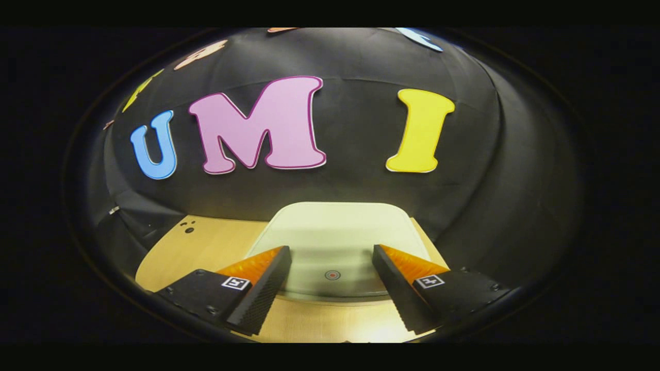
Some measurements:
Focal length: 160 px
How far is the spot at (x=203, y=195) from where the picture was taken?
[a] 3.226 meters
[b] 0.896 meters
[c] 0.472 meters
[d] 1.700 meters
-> c
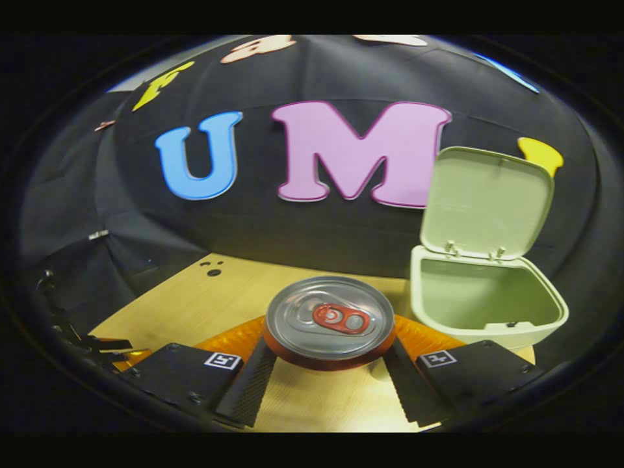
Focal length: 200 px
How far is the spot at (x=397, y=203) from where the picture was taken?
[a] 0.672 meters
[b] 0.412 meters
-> b
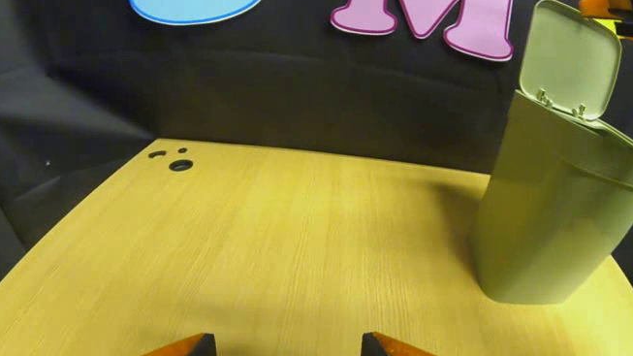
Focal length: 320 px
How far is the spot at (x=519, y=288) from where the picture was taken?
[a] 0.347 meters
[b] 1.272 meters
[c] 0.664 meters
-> a
